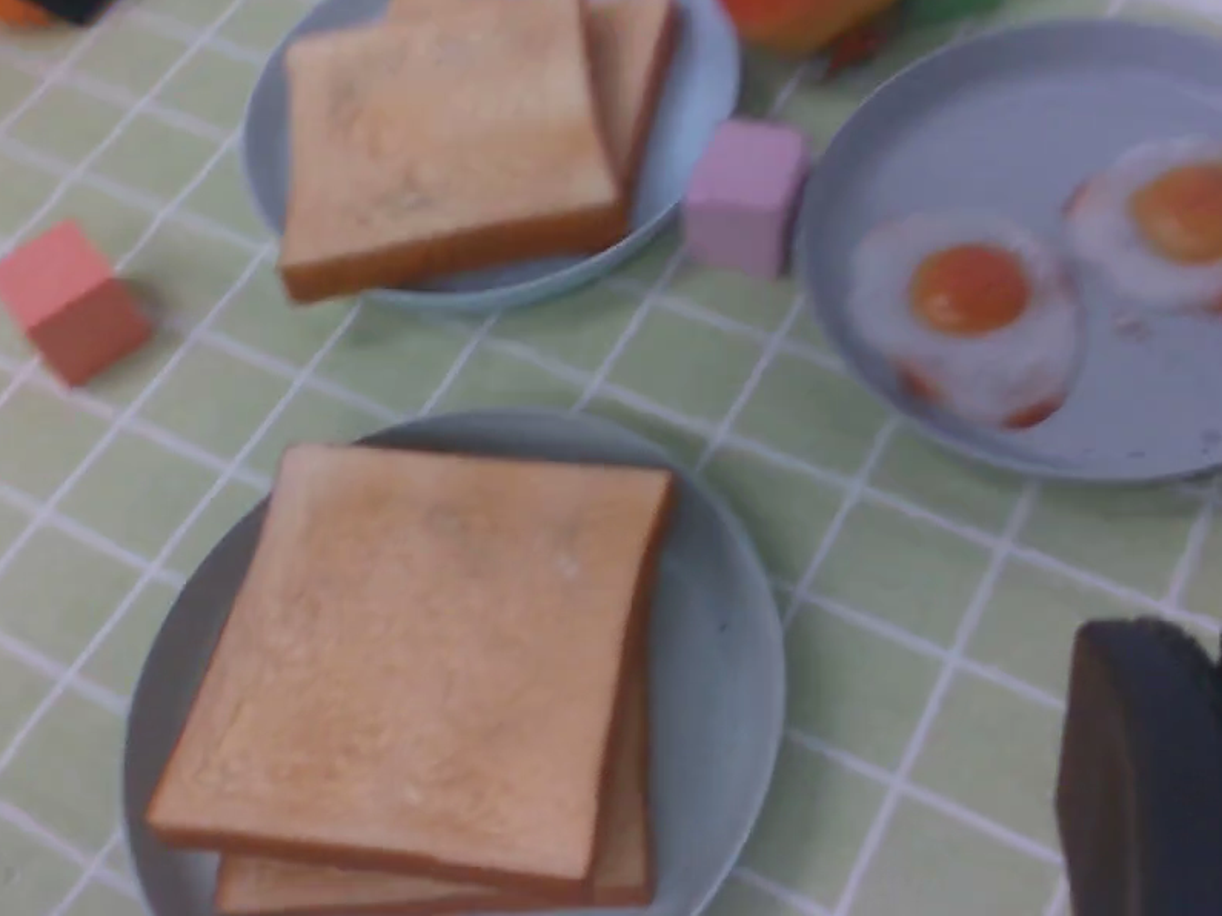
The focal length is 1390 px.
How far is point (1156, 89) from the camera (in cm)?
49.5
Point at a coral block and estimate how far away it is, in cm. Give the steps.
Pixel: (68, 298)
Opposite edges: (27, 243), (112, 362)
Size in pixels = sqrt((112 - 27)^2 + (362 - 243)^2) = 146 px
Physical size ≈ 5.0 cm
Depth = focal length * physical size / size in pixels = 1390 * 5.0 / 146 = 47.6 cm
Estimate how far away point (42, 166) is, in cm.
56.2
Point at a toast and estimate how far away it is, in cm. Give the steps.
Pixel: (451, 160)
Opposite edges: (290, 176), (597, 114)
Size in pixels = sqrt((597 - 290)^2 + (176 - 114)^2) = 313 px
Physical size ≈ 11.0 cm
Depth = focal length * physical size / size in pixels = 1390 * 11.0 / 313 = 48.8 cm
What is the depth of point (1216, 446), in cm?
41.9
